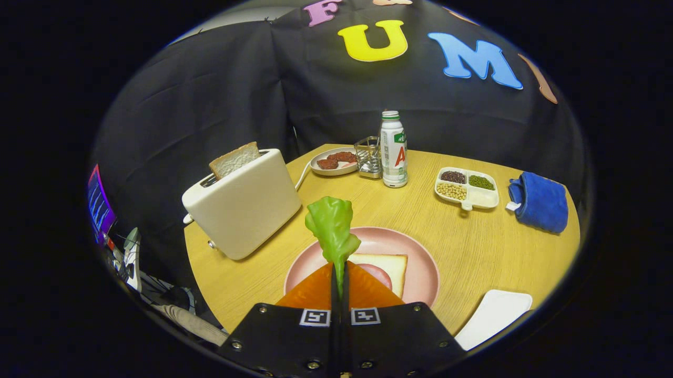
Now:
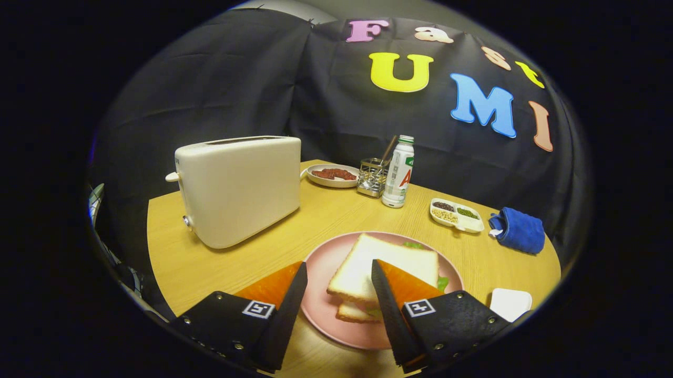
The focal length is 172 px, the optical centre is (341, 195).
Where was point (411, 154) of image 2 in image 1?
[399, 130]
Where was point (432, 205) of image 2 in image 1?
[439, 177]
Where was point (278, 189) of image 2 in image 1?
[273, 199]
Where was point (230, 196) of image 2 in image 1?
[233, 219]
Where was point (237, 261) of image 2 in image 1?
[256, 264]
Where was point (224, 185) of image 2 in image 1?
[225, 213]
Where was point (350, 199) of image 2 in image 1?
[353, 185]
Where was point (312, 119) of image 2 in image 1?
[308, 107]
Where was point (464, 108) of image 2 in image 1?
[455, 65]
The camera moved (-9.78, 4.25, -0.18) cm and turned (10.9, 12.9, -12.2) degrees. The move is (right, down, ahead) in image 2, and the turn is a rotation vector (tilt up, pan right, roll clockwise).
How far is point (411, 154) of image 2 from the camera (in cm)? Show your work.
Match in image 1: (399, 130)
Lens distortion: too large to triangulate
Depth by eye ≈ 37.1 cm
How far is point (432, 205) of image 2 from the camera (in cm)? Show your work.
Match in image 1: (439, 177)
Lens distortion: too large to triangulate
Depth by eye ≈ 43.1 cm
